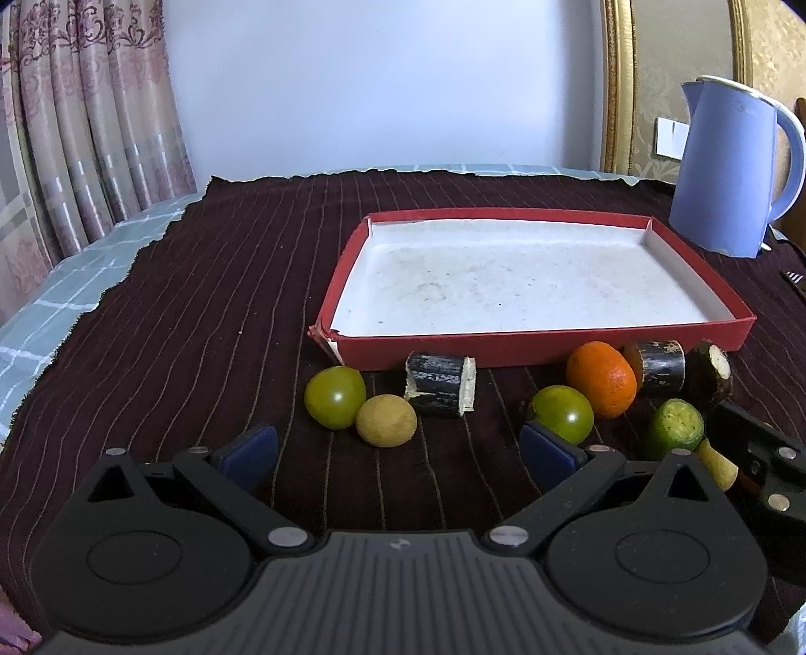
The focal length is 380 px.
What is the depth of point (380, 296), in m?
0.30
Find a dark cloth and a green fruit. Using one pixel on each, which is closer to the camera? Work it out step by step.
Dark cloth: pixel (197, 348), depth ≈ 26.3 cm
Green fruit: pixel (334, 392), depth ≈ 19.0 cm
Compare the depths: 19.0 < 26.3
Answer: green fruit
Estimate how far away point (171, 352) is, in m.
0.26
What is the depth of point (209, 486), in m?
0.07
